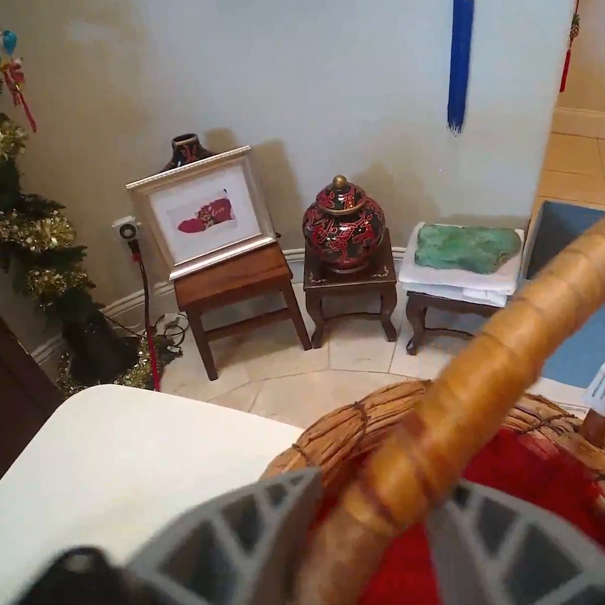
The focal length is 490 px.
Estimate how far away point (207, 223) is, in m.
1.252
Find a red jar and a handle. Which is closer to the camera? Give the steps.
Red jar: pixel (344, 226), depth ~ 120.7 cm
Handle: pixel (411, 472), depth ~ 9.5 cm
Depths: 9.5 < 120.7
Closer to the camera: handle
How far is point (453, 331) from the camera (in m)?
1.405
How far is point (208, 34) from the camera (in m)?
1.071
